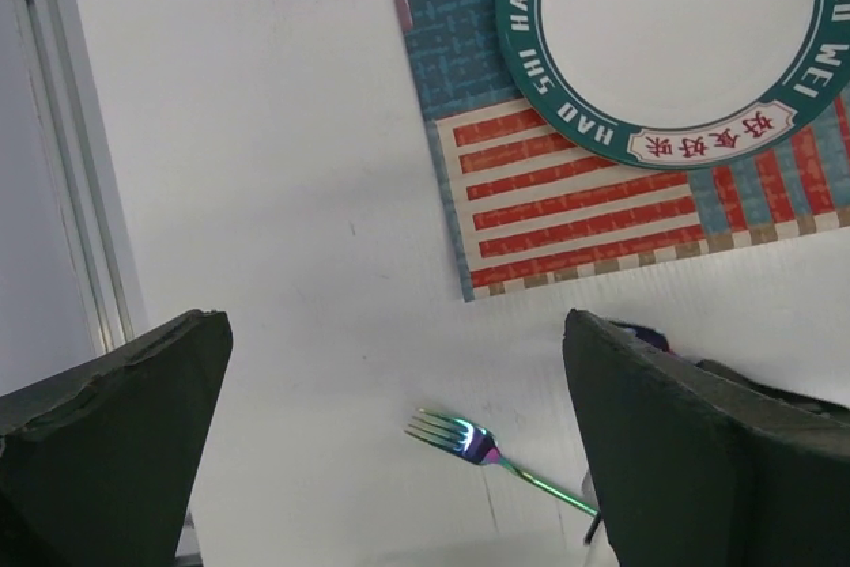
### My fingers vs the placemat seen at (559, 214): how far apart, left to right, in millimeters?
right 99 millimetres

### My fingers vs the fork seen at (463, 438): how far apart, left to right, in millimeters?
right 43 millimetres

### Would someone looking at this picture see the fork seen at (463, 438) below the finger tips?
yes

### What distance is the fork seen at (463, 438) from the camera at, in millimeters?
372 millimetres

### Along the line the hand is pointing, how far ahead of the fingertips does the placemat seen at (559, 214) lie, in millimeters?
161 millimetres

